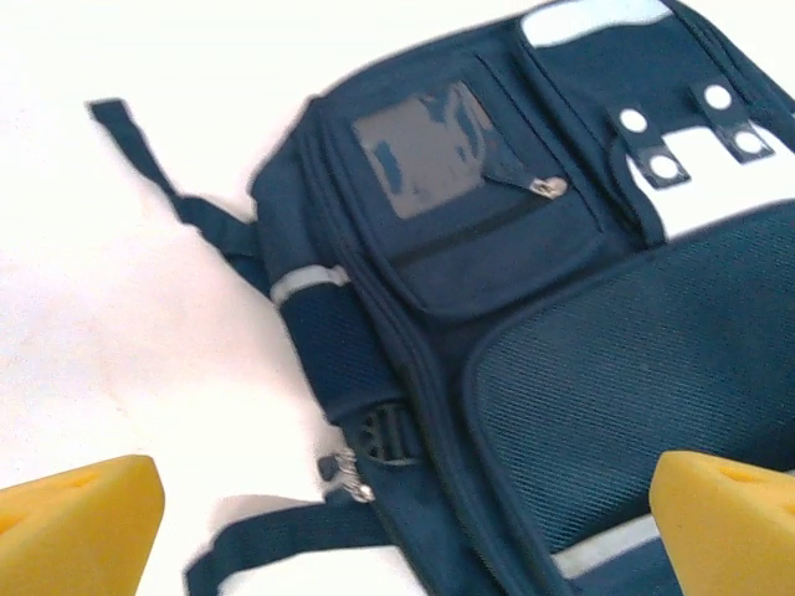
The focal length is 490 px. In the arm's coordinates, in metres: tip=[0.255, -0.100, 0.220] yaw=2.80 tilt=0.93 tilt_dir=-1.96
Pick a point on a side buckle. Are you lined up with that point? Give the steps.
Side buckle: at (386, 435)
Where the gripper would land, going straight down: (387, 514)
Error right in the picture: about 0.000 m
Error up in the picture: about 0.037 m
Picture right, in the arm's axes = (cos(yaw), sin(yaw)) = (cos(2.80), sin(2.80)) = (-0.942, 0.335)
Picture up, in the arm's axes = (-sin(yaw), cos(yaw)) = (-0.335, -0.942)
Move = error right * picture right + error up * picture up = 0.000 * (-0.942, 0.335) + 0.037 * (-0.335, -0.942) = (-0.012, -0.035) m
Target = tip + move = (0.255, -0.100) + (-0.012, -0.035) = (0.243, -0.135) m
Length of the move = sqrt((-0.012)^2 + (-0.035)^2) = 0.037 m
Lined up (within 0.02 m)? 0.037 >= 0.02, so no
